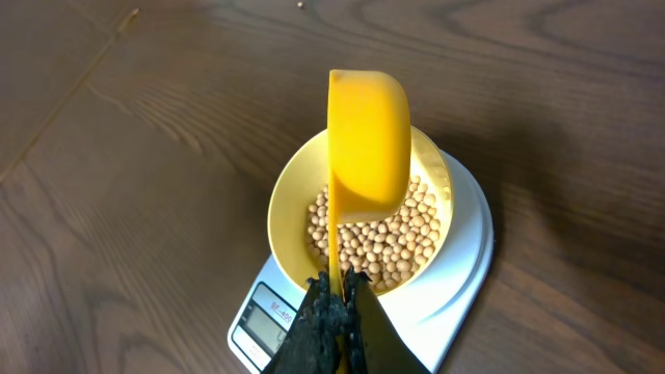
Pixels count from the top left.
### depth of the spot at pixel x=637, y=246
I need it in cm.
20.1 cm

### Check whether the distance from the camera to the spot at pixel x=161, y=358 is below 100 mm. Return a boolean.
False

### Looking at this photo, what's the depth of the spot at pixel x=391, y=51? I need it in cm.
35.8 cm

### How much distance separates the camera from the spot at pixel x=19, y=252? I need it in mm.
531 mm

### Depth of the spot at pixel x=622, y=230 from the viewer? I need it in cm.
20.7 cm

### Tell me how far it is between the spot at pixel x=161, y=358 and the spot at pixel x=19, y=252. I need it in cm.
39.7 cm

